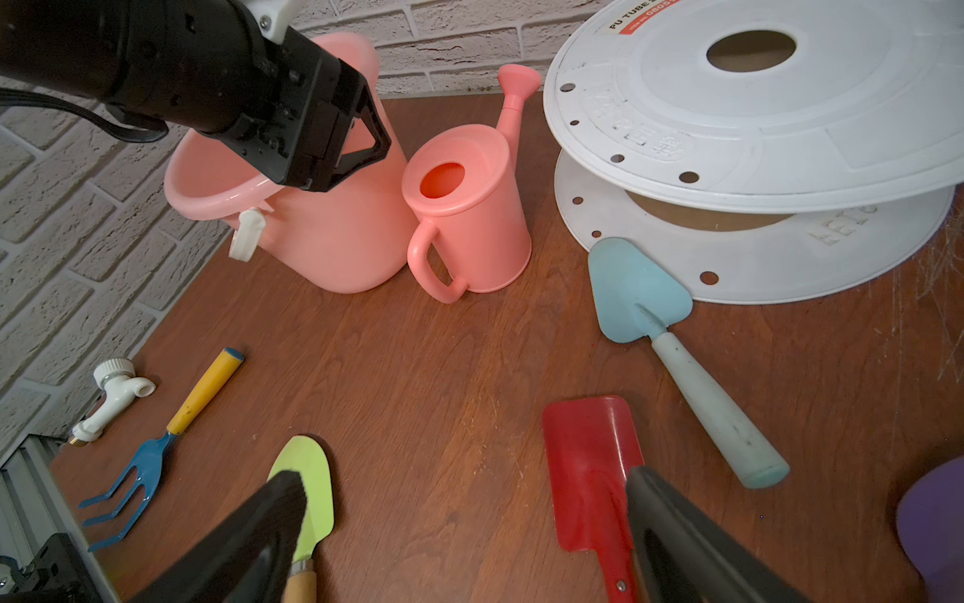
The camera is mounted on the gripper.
### How far is the pink watering can located at (460, 189) beyond where the jaws currently end, along the gripper axis? Answer in inches. Roughly is fine. Use a full sentence.
The remaining forward travel before the fingers are even with the pink watering can located at (460, 189) is 8 inches.

### With respect to the gripper, is the lime-green trowel located at (303, 457) located on the left or on the right? Use a full sentence.
To center on the lime-green trowel located at (303, 457), the arm must translate left.

### Must the end effector translate rightward to align with the pale teal trowel located at (640, 298)? Reply YES or NO.
YES

### Question for the scene: gripper goes 13 inches ahead in its facing direction — is the pale teal trowel located at (640, 298) still beyond it? Reply YES or NO.
NO

